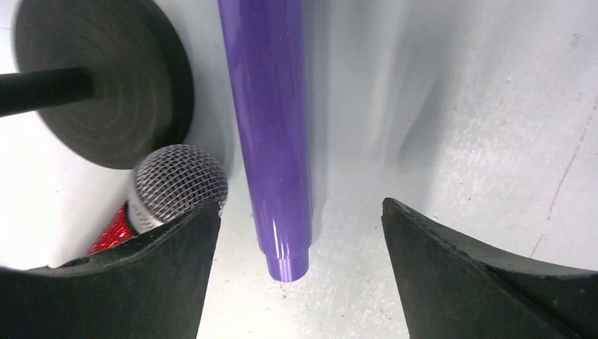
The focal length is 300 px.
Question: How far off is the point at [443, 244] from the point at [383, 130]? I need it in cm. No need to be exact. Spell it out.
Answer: eight centimetres

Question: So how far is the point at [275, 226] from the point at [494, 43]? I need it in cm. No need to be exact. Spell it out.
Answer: thirteen centimetres

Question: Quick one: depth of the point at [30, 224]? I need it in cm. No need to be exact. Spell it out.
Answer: twenty-six centimetres

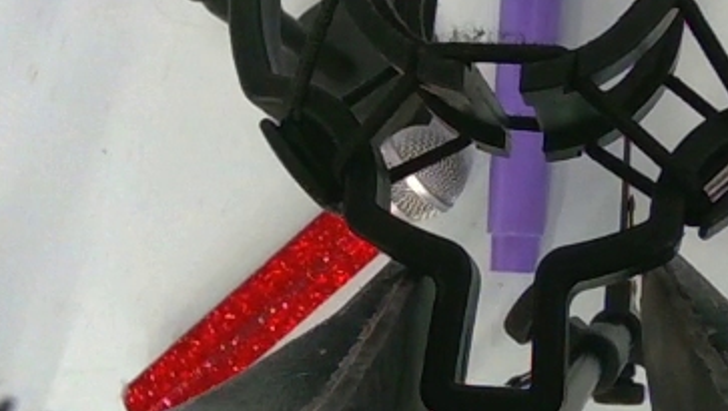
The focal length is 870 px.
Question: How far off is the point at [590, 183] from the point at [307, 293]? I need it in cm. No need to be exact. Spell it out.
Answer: seventeen centimetres

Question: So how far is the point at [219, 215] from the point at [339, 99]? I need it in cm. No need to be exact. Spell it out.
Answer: forty-four centimetres

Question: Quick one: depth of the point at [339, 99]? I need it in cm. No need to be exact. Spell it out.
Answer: thirteen centimetres

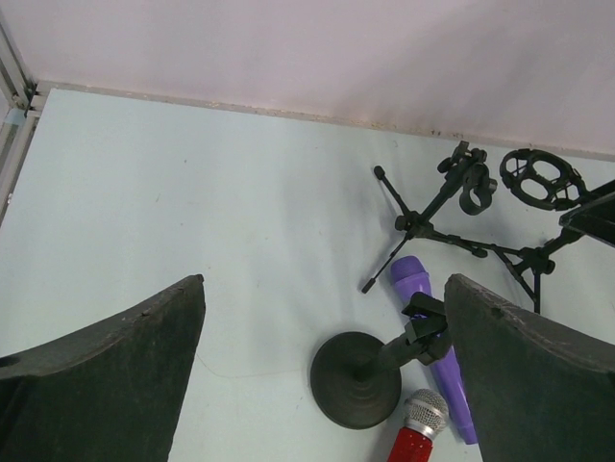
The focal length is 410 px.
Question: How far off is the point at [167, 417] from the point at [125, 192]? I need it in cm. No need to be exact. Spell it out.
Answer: forty-nine centimetres

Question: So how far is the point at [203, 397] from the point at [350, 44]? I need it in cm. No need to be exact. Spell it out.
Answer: fifty centimetres

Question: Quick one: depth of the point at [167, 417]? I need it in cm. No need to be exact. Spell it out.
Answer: twelve centimetres

